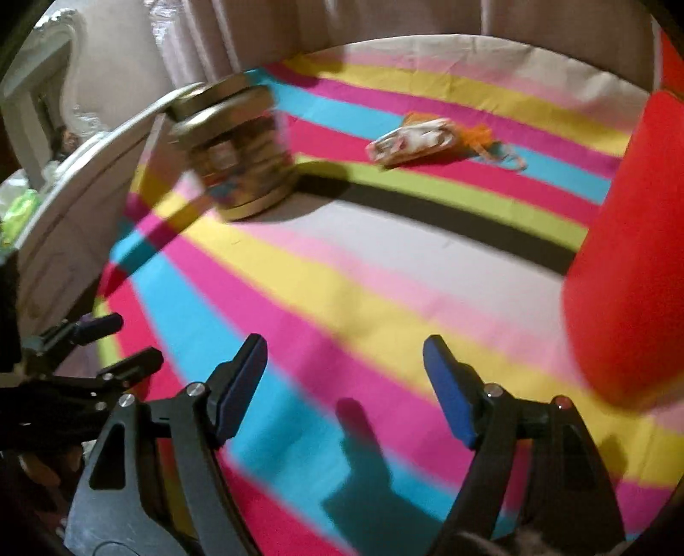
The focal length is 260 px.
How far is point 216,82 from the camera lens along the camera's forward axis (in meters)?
0.211

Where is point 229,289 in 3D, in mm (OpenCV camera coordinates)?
(-105, 18, 225)

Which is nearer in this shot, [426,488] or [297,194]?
[426,488]

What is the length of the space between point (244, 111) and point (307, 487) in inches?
12.53

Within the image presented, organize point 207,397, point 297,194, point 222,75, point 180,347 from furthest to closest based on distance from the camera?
point 222,75, point 297,194, point 180,347, point 207,397

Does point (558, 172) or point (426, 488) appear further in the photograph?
point (558, 172)

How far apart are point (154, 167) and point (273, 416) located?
39.6 cm

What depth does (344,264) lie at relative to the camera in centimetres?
21.0

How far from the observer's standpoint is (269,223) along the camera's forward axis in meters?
0.281

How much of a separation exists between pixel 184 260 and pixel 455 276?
0.295 metres

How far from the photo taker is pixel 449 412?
0.080 meters

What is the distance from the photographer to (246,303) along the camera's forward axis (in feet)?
0.684

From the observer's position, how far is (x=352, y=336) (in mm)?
167

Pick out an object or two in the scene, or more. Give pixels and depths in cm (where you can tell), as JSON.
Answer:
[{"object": "red plastic jug", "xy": [629, 257]}, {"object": "round container", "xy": [240, 150], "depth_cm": 24.6}, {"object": "striped cloth", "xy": [342, 265], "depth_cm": 21.0}]

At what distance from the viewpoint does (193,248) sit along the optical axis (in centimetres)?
29.5

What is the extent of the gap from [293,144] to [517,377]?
0.428 meters

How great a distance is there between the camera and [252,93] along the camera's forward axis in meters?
0.226

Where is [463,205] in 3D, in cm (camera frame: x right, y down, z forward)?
(11.4, -6.2, 23.1)
